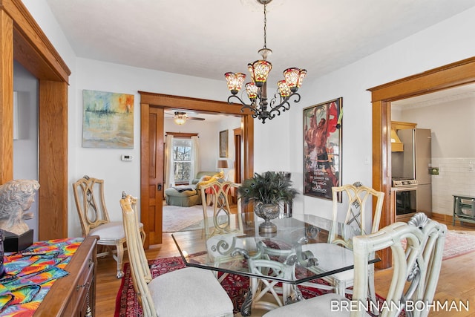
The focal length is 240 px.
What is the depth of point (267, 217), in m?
2.141
